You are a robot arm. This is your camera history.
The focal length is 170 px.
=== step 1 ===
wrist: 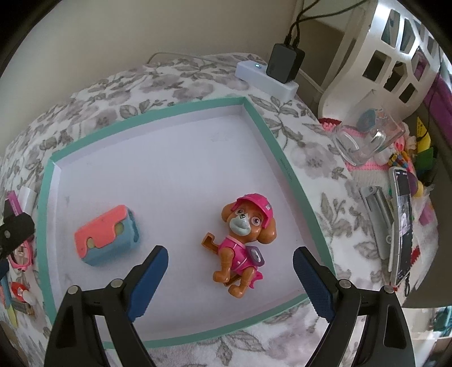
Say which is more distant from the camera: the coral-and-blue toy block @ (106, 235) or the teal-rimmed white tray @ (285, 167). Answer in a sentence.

Between the coral-and-blue toy block @ (106, 235) and the teal-rimmed white tray @ (285, 167), the one lying at greater depth is the teal-rimmed white tray.

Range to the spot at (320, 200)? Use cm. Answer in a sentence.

The spot at (320, 200) appears at a camera distance of 18.6 cm.

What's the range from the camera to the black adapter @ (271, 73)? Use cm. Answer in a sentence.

The z-distance from the camera to the black adapter @ (271, 73) is 23.2 cm.

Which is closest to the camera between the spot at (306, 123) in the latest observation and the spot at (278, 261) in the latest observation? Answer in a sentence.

Looking at the spot at (306, 123) in the latest observation and the spot at (278, 261) in the latest observation, the camera sits closer to the spot at (278, 261) in the latest observation.

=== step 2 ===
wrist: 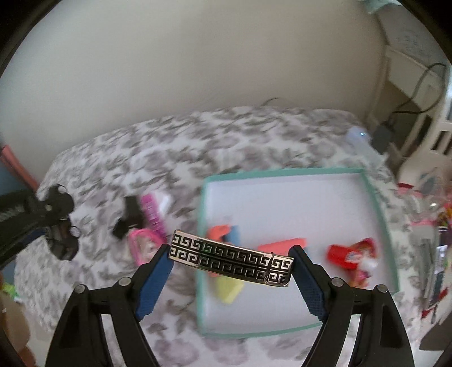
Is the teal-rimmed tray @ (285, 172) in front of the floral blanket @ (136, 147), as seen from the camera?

yep

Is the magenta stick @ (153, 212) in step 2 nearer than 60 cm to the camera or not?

yep

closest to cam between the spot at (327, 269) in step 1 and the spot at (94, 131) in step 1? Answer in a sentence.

In the depth comparison of the spot at (327, 269) in step 1 and the spot at (94, 131) in step 1, the closer one is the spot at (327, 269) in step 1.

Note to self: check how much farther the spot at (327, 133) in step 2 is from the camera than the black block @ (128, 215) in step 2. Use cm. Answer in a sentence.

The spot at (327, 133) in step 2 is more remote from the camera than the black block @ (128, 215) in step 2 by 11.2 cm.

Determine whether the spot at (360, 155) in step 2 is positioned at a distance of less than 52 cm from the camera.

yep

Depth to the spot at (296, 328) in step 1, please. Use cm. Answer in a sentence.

Along the camera's viewing axis, the spot at (296, 328) in step 1 is 12.8 cm out.

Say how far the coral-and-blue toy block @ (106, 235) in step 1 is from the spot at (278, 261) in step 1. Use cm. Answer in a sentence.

The segment joining the coral-and-blue toy block @ (106, 235) in step 1 and the spot at (278, 261) in step 1 has a length of 16.1 cm.

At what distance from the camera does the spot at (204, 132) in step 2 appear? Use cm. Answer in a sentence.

Along the camera's viewing axis, the spot at (204, 132) in step 2 is 39.2 cm out.

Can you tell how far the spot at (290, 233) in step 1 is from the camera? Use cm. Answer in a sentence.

The depth at the spot at (290, 233) in step 1 is 16.5 cm.

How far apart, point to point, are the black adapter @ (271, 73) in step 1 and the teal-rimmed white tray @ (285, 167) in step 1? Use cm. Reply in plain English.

Straight-line distance, the black adapter @ (271, 73) in step 1 to the teal-rimmed white tray @ (285, 167) in step 1: 19.0 cm.

